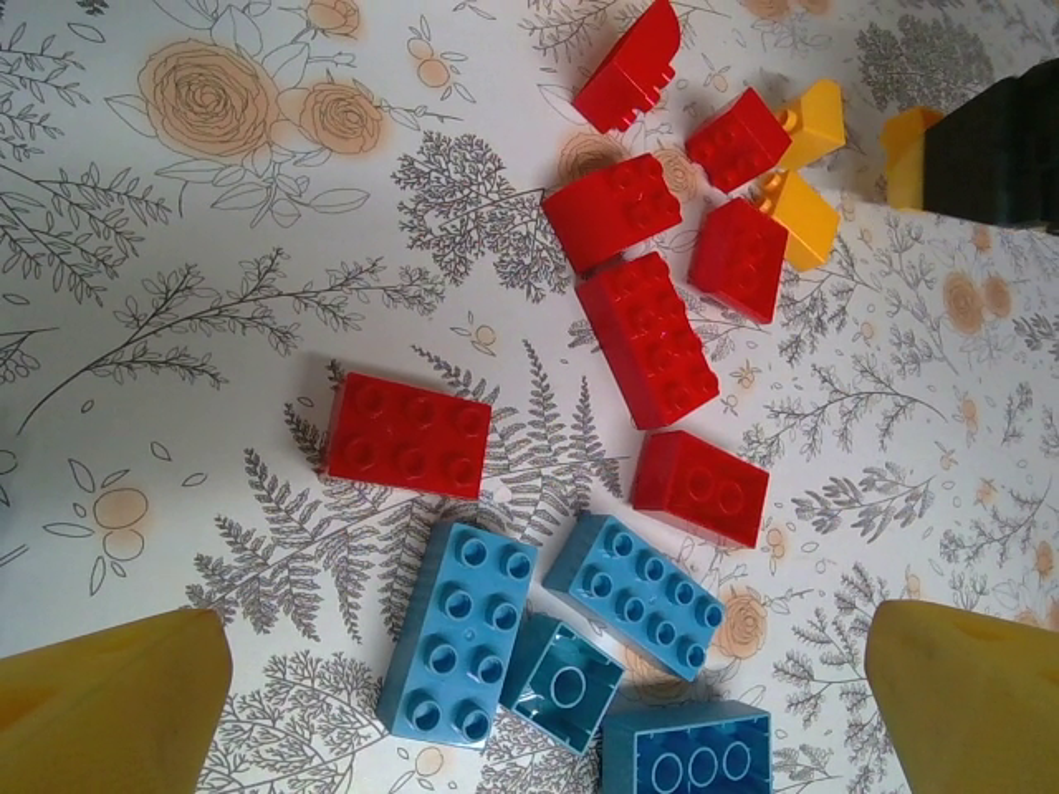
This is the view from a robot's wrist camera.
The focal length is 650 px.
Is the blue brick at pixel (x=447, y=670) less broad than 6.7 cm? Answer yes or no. yes
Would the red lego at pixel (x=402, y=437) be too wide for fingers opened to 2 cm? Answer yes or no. yes
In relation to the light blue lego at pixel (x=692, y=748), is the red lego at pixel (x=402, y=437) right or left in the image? left
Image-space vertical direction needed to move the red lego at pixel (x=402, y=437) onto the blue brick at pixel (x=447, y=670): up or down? down
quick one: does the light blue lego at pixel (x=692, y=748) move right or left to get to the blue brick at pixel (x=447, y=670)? left
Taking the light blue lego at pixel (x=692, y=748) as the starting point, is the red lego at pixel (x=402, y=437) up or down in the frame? up
